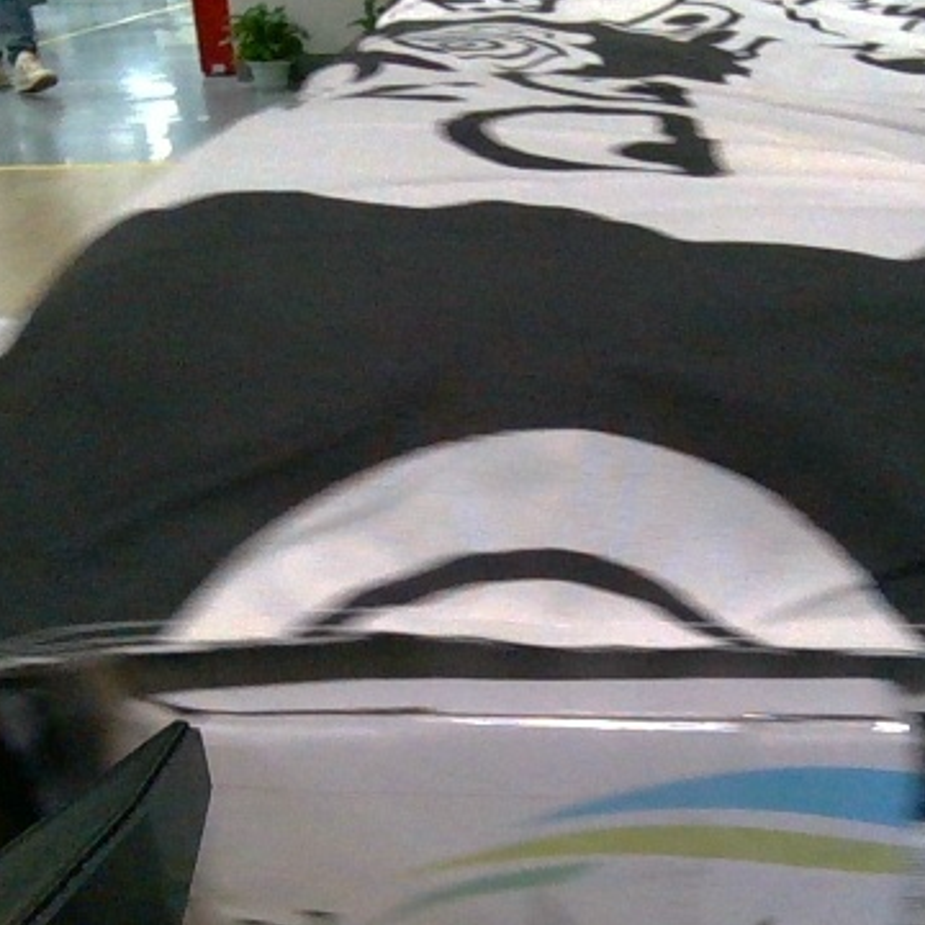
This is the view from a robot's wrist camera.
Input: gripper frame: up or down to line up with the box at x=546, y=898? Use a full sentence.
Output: For pointing at the box at x=546, y=898, the required vertical shift in gripper coordinates is down.
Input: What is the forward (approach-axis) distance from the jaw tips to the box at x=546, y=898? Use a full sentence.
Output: In the pointing direction, the distance still to close between the jaws and the box at x=546, y=898 is 62 mm.
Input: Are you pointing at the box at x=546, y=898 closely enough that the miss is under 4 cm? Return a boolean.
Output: false
